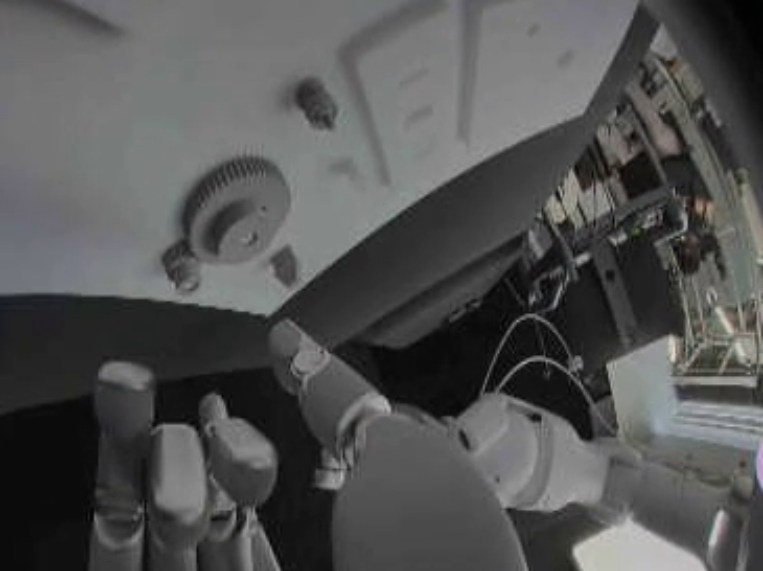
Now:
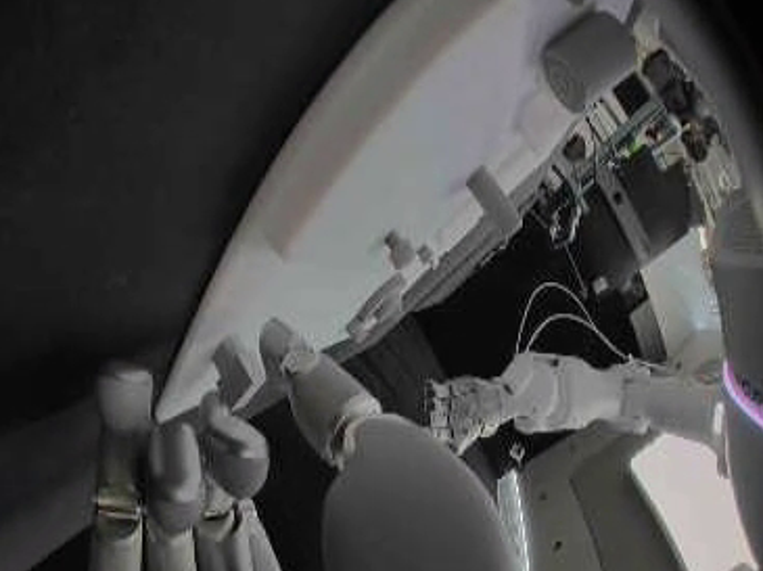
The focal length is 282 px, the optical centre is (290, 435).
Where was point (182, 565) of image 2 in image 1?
moved
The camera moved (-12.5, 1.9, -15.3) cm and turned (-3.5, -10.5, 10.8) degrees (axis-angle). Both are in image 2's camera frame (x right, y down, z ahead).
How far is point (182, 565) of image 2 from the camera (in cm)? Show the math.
Match in image 1: it moved, so can't triangulate
Depth ≈ 8.9 cm
